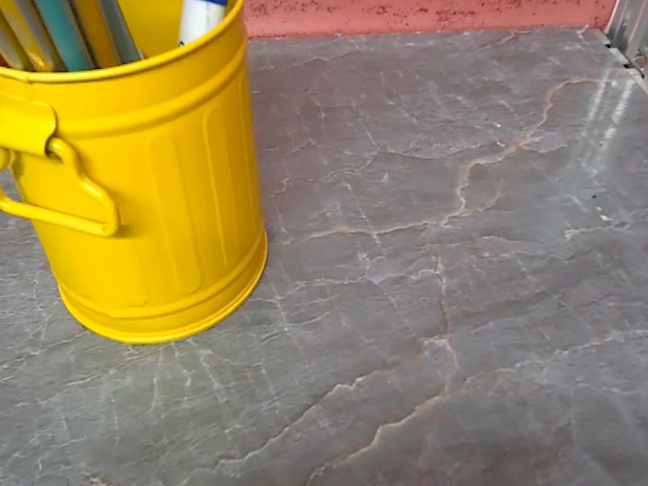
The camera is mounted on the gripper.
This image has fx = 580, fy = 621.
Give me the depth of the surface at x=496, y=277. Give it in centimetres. 26.0
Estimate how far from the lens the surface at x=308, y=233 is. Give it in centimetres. 27.6
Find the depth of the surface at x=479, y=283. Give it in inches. 10.1
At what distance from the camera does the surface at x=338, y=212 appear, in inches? 11.3
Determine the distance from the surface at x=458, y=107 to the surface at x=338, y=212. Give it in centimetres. 11.6
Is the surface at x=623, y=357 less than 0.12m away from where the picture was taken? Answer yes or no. no
